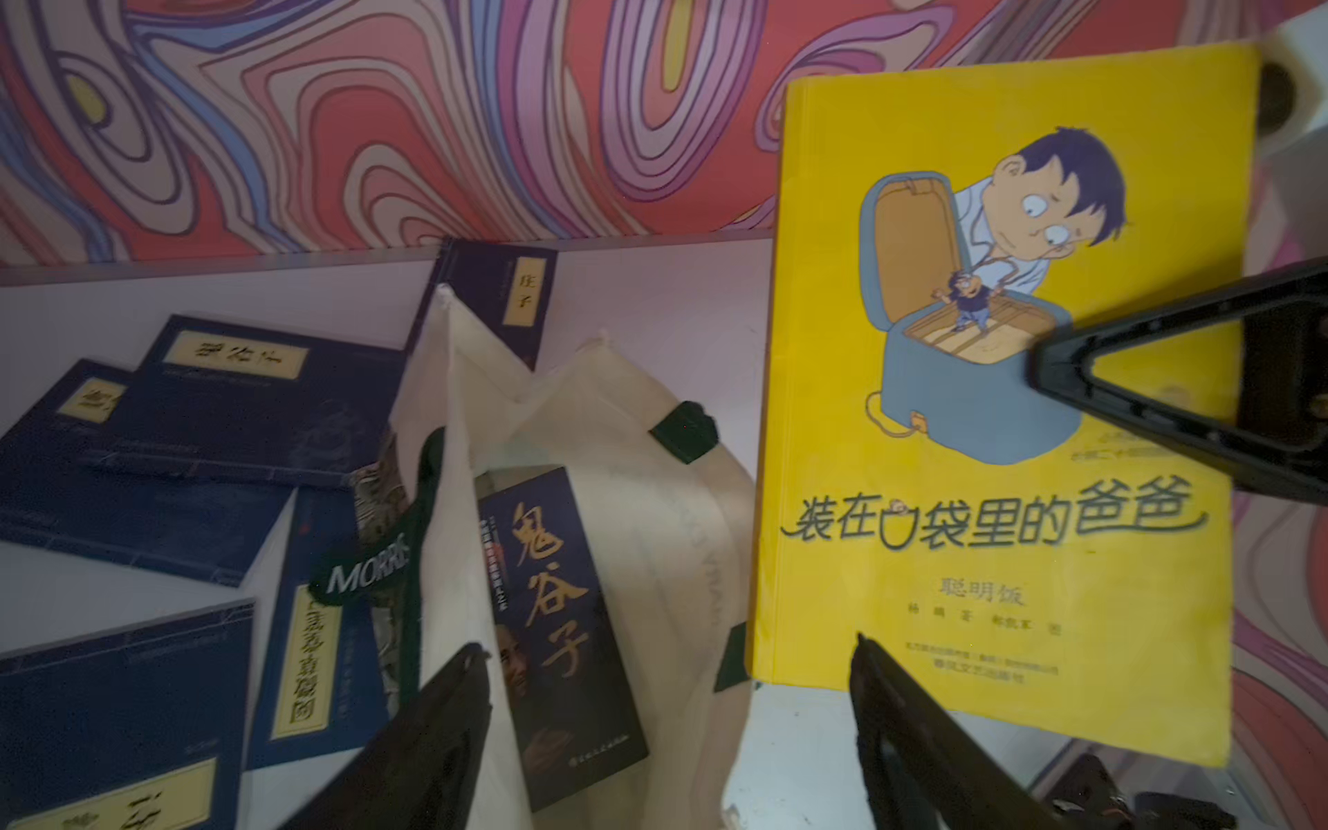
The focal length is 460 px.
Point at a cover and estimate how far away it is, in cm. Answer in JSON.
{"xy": [122, 707], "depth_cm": 29.6}
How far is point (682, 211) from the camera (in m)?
0.675
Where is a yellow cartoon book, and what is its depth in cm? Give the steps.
Location: (998, 203)
Opposite edges: (988, 716), (1016, 64)
Span in the image = √((1016 − 988)² + (716 − 64)²) = 653 px
Physical span ≈ 21.3 cm
Depth = focal length × physical span ÷ span in the image = 460 × 21.3 ÷ 653 = 15.0 cm
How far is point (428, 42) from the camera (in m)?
0.398
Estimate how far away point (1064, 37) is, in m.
0.570
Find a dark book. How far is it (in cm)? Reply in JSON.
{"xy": [569, 693], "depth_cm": 34.0}
